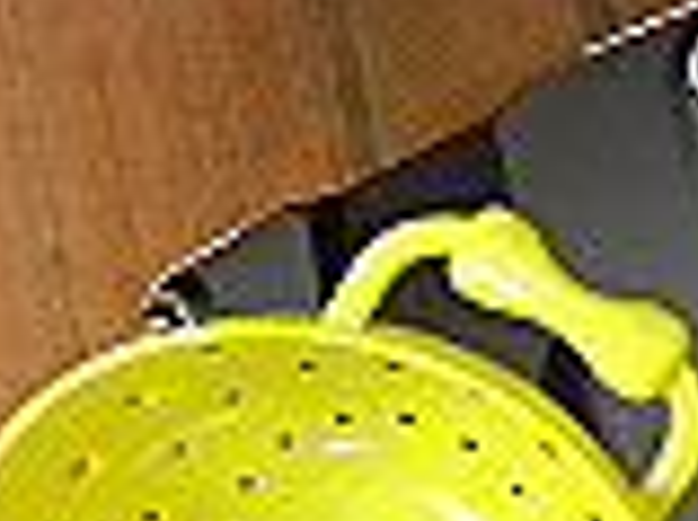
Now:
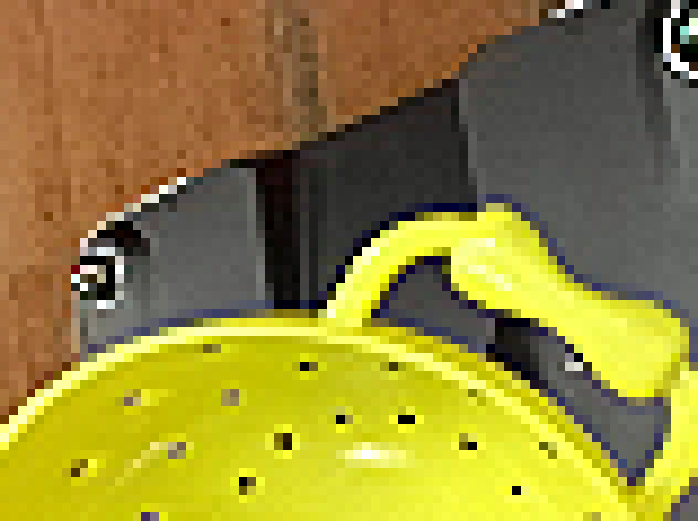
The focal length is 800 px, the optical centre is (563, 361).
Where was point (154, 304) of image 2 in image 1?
out of view
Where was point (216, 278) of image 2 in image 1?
out of view
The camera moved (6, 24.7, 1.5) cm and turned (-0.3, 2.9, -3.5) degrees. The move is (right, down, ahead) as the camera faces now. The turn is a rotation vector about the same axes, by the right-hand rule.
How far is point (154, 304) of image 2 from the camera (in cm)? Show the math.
Match in image 1: out of view, so can't triangulate
Depth by eye ≈ 65.4 cm
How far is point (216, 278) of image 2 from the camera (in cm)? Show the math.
Match in image 1: out of view, so can't triangulate
Depth by eye ≈ 62.9 cm
